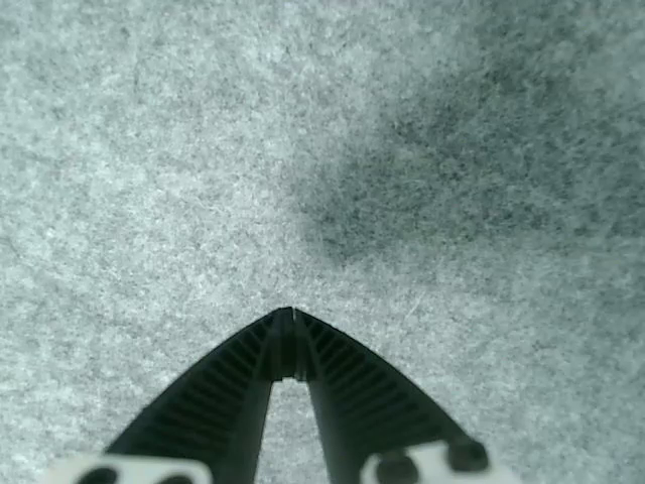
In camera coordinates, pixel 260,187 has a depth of 136 mm.
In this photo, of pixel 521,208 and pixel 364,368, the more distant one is pixel 521,208.
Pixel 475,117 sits 128 mm from the camera.
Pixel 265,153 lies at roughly 132 mm from the camera.
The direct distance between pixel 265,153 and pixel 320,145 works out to 16 mm.
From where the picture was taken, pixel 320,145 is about 131 mm away.
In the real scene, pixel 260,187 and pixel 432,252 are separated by 57 mm, point to point.
